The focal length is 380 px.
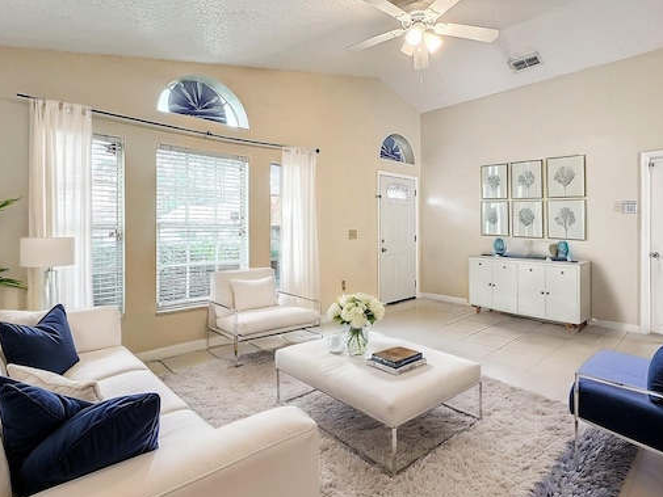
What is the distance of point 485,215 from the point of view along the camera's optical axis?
5.55m

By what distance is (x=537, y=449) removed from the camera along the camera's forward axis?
216 centimetres

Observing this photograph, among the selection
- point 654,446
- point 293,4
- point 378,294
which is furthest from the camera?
point 378,294

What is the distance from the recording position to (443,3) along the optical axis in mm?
2555

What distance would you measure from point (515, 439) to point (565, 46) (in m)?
4.31

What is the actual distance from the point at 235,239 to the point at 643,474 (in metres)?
3.90

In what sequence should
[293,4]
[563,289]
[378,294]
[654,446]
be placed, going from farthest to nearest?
[378,294] → [563,289] → [293,4] → [654,446]

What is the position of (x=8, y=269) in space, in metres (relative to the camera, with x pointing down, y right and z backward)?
(0.15, -2.44, -3.15)

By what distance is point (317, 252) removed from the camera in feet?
15.8

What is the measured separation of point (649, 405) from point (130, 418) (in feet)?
7.41

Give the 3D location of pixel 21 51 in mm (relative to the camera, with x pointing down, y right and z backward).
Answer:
(-1563, -2427, -3157)

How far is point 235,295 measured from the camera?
4.00 m

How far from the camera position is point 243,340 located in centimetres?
360

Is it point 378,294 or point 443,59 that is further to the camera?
point 378,294

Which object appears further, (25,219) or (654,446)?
(25,219)

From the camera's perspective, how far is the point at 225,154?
4.22 meters

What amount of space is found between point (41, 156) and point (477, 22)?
13.7 ft

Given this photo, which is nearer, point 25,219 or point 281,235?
point 25,219

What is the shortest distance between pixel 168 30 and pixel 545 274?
4697mm

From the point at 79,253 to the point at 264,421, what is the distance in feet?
9.20

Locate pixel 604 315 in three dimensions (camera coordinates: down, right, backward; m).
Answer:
(0.82, 3.37, -4.48)

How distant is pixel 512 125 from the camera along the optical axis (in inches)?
203

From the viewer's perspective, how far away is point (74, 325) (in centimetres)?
284
